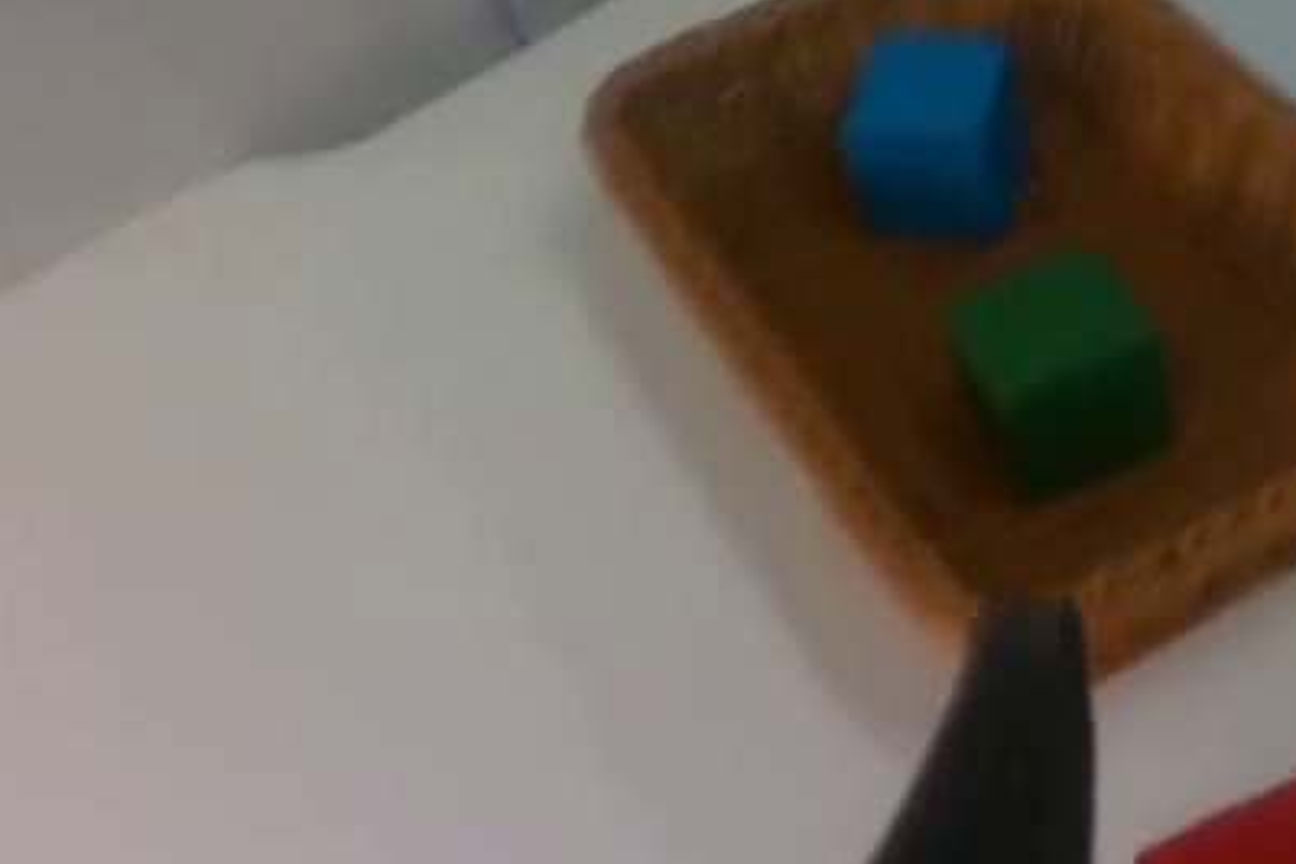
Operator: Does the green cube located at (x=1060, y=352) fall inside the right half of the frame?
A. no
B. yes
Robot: B.
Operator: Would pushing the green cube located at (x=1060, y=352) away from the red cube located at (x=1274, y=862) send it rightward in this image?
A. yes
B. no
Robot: B.
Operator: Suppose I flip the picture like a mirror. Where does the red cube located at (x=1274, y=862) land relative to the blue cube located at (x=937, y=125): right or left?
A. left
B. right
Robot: A.
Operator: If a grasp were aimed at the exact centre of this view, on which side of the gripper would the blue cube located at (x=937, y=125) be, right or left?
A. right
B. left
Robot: A.
